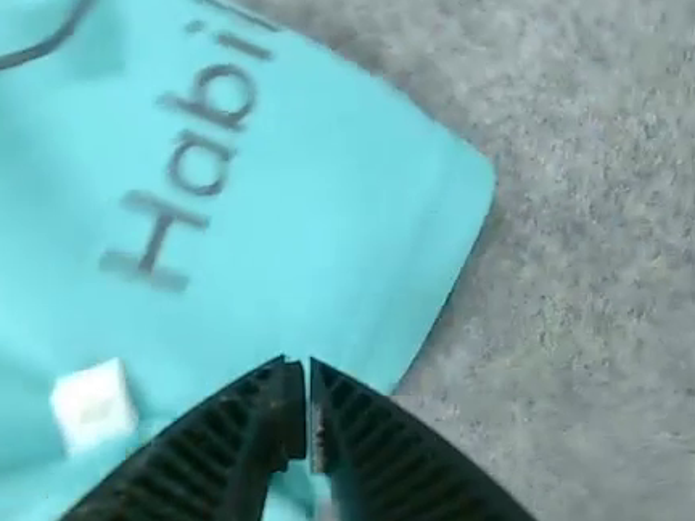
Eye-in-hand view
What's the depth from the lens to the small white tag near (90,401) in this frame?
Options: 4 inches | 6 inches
6 inches
